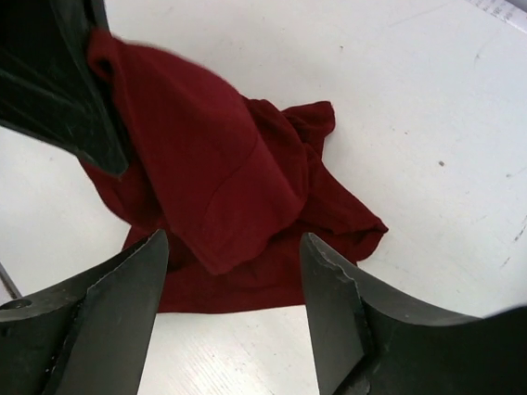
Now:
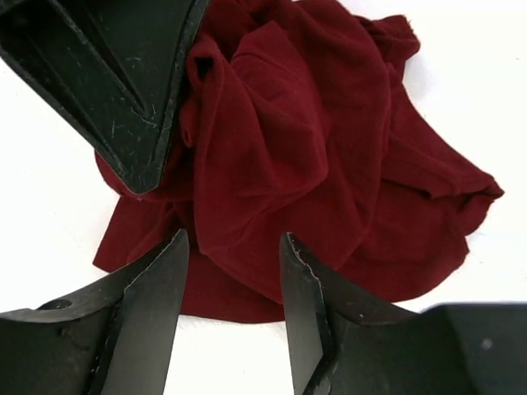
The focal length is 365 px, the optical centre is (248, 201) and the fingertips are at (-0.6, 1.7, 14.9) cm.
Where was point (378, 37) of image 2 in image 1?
[298, 127]
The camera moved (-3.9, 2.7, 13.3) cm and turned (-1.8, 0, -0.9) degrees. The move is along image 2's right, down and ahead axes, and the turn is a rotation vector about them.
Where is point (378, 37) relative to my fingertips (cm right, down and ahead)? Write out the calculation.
Match in image 1: (298, 127)
Lens distortion: small
Without the rotation = (298, 127) rotated by (1.8, 0, 0.9) degrees = (300, 116)
Disparity in y = 116 - 37 = 79 px
Pixels from centre = 116 - 201 = -85 px
Depth = (focal length × move down - pixels from centre × move ahead) / disparity = (365 × 2.7 - (-85) × 13.3) / 79 = (985.5 - (-1130.5)) / 79 = 2116 / 79 = 26.8 cm
Right of the camera ≈ 9.7 cm
Down from the camera ≈ -12.2 cm
Offset = (right, down, depth) - fingertips = (9.7, -12.2, 26.8) - (-0.6, 1.7, 14.9) = (10.3, -13.9, 11.9) cm
Between the fingers? no
